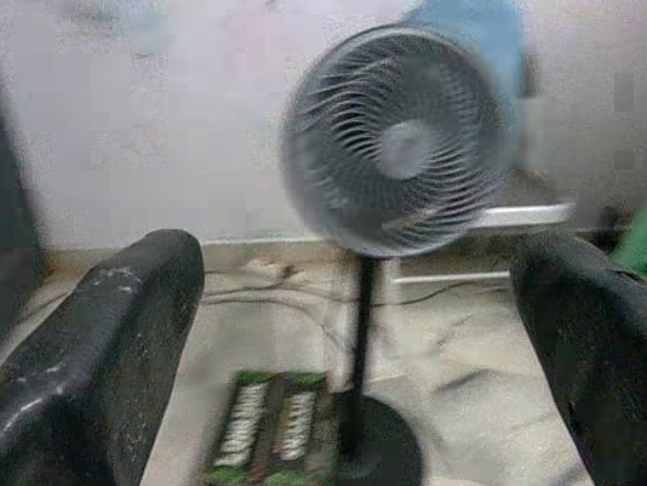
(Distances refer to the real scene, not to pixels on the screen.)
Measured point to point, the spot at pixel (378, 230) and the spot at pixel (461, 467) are 24.1 inches apart.
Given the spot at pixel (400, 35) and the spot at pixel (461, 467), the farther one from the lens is the spot at pixel (461, 467).
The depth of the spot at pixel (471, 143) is 21.7 inches.
